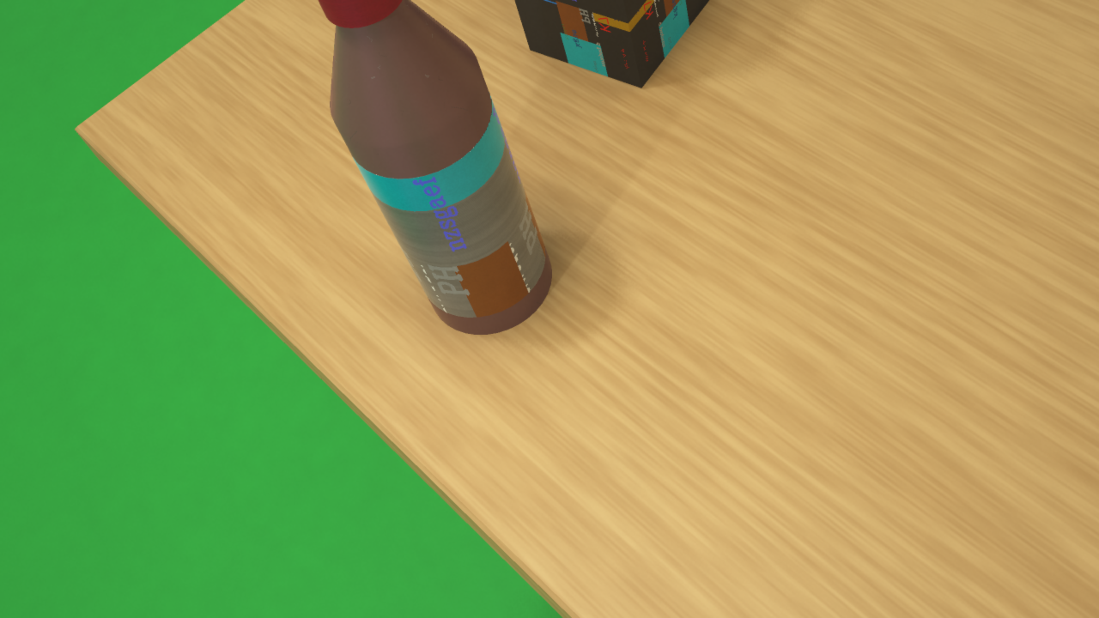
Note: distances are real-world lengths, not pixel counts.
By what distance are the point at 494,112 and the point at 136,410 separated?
4.711ft

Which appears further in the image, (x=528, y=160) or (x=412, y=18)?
(x=528, y=160)

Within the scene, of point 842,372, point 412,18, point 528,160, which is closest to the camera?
point 412,18

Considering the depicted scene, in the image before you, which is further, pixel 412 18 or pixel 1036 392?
pixel 1036 392

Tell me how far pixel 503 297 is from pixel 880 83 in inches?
8.47

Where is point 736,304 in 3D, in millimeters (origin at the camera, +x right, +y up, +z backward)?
(82, 2, -515)

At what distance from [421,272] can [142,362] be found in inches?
55.52

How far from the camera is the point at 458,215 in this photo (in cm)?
46.4

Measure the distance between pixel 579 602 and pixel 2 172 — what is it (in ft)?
6.435

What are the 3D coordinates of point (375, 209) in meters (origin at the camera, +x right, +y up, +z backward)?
(-0.088, 0.050, -0.591)

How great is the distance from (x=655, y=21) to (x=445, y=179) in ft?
0.621

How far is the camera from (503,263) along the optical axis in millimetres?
498

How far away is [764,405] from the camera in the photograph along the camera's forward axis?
48.5 cm

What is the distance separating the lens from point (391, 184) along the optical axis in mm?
449

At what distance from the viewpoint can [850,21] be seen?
593mm

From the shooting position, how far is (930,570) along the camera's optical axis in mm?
434

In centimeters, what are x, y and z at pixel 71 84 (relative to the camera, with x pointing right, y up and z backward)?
(-90.0, 42.3, -220.2)

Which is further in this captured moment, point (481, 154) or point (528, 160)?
point (528, 160)

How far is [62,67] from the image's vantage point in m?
2.237

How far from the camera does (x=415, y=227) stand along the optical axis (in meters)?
0.471

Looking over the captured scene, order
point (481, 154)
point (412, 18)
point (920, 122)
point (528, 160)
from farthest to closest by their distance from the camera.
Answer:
point (528, 160)
point (920, 122)
point (481, 154)
point (412, 18)

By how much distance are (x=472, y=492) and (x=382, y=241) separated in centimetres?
14.9

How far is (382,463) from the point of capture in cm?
160.5
